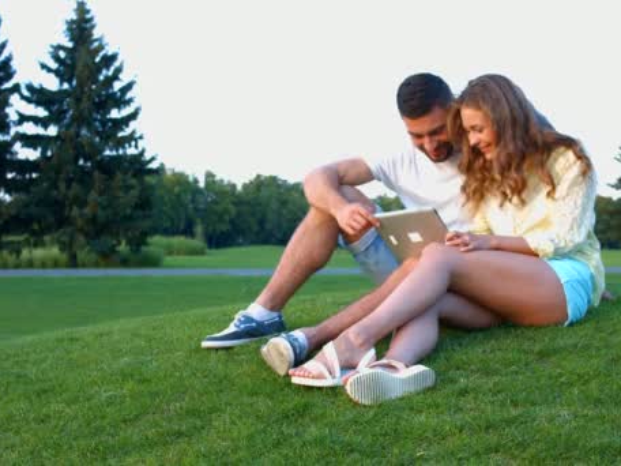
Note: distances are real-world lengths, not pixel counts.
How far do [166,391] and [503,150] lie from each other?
1.90 meters

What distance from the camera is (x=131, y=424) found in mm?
3535

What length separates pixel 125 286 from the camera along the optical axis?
643 inches

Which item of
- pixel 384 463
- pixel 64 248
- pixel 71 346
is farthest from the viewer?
pixel 64 248

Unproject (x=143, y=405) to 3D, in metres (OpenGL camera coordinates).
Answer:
(-0.74, -0.76, -3.71)

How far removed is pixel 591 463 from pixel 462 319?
154cm

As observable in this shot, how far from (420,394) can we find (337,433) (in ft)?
1.48

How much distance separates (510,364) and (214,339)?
1585mm

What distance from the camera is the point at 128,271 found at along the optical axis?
866 inches

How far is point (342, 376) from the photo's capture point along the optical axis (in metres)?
3.42

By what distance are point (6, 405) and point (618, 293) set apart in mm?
4303

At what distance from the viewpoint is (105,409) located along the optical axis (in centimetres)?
372

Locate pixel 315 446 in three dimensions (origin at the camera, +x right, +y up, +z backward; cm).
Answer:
(2, -76, -300)

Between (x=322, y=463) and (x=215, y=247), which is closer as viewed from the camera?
(x=322, y=463)

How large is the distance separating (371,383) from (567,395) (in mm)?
752

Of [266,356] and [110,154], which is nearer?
[266,356]

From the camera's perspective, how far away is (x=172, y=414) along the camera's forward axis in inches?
139

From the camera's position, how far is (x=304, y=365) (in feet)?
11.6

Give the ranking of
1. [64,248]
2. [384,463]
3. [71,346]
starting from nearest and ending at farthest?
[384,463], [71,346], [64,248]

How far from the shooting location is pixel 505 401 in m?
3.22

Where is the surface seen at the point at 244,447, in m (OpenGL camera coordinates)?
(-0.24, -0.79, -3.09)

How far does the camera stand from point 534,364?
365cm
